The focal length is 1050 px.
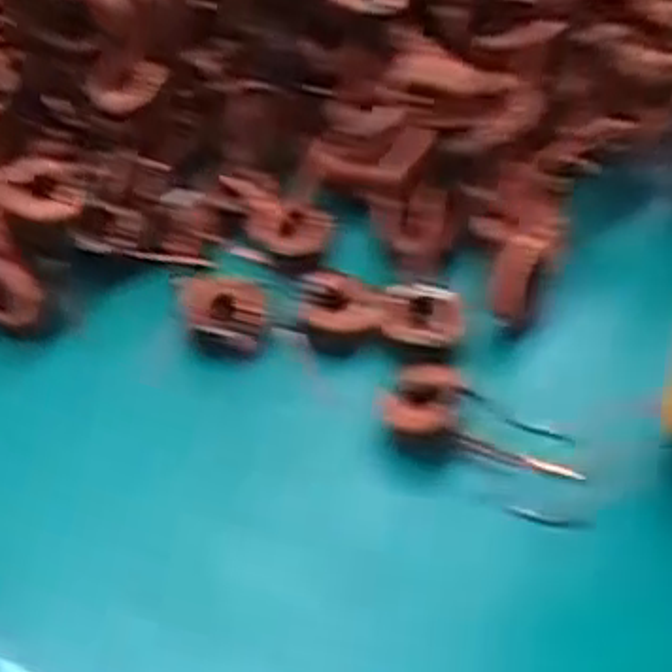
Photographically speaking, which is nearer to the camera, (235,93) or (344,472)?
(344,472)

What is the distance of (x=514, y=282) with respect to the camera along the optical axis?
348 millimetres

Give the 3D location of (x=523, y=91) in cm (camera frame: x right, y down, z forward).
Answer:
(6.2, -8.1, 37.2)

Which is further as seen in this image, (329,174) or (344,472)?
(329,174)

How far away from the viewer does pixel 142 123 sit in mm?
361

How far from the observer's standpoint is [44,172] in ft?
1.084

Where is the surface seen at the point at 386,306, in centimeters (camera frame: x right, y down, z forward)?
(1.5, -0.9, 34.2)

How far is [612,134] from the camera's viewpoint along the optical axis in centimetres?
37.7

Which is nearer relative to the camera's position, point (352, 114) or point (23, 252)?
point (23, 252)

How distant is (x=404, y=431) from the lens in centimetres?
30.8

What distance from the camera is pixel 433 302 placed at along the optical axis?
0.342m

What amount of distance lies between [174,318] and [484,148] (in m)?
0.115

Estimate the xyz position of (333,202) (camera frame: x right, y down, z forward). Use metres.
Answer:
(-0.002, -0.045, 0.372)

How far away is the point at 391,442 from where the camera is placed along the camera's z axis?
12.22 inches

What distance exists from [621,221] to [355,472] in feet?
0.467

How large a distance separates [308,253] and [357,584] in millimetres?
118

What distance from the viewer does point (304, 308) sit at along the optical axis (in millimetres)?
335

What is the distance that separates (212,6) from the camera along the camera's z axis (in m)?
0.351

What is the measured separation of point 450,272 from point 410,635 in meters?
0.127

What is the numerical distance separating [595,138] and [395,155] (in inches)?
2.76

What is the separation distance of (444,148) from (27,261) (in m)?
0.138
